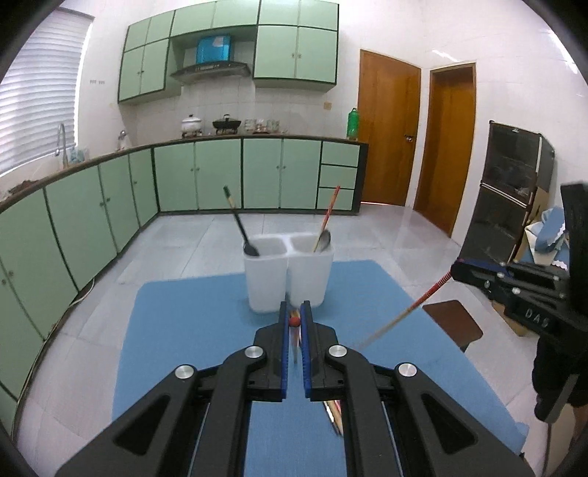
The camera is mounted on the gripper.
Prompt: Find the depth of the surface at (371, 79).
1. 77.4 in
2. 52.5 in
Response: 1.

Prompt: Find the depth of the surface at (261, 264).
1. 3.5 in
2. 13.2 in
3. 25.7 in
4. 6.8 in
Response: 2.

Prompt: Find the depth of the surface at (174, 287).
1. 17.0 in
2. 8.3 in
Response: 1.

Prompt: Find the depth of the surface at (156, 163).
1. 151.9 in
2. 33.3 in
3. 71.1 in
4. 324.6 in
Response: 3.

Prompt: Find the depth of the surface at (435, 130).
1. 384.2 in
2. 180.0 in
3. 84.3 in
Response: 3.

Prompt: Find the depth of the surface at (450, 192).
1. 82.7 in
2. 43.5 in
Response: 1.

